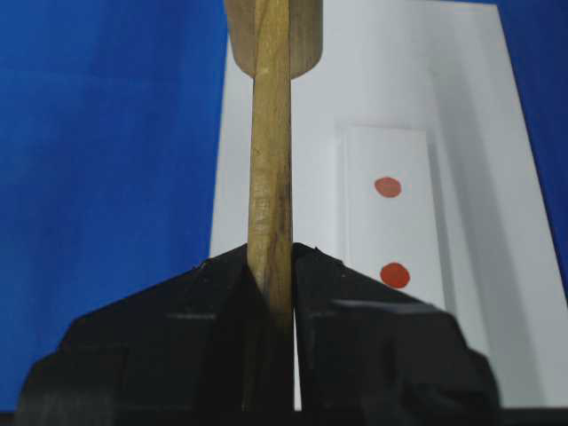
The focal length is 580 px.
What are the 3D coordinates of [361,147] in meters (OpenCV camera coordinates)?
(0.054, -0.049, 0.380)

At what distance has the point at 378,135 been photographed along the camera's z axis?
1.265ft

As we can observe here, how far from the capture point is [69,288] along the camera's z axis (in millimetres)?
344

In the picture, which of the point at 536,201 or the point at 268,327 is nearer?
the point at 268,327

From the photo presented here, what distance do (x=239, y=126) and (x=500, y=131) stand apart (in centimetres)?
18.8

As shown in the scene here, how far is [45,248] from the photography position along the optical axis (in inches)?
14.02

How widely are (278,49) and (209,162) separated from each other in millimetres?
250

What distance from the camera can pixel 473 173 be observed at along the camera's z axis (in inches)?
15.67

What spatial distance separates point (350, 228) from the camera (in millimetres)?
349

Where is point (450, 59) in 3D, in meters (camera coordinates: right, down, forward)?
(0.133, -0.128, 0.451)

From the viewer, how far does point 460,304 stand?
350 millimetres

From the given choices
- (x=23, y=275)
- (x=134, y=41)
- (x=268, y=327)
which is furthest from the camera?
(x=134, y=41)

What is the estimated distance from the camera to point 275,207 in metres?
0.134

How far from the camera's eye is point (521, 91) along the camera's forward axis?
437 mm

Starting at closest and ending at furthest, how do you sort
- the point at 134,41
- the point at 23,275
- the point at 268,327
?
the point at 268,327 → the point at 23,275 → the point at 134,41

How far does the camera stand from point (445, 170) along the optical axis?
1.305 ft

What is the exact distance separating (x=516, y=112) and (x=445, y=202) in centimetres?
10.3

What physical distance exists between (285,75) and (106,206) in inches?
10.06

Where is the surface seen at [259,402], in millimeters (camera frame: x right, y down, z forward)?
(-4, 38, 122)

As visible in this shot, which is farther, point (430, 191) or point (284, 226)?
point (430, 191)

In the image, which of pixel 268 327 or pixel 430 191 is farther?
pixel 430 191

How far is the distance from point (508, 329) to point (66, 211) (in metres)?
0.284
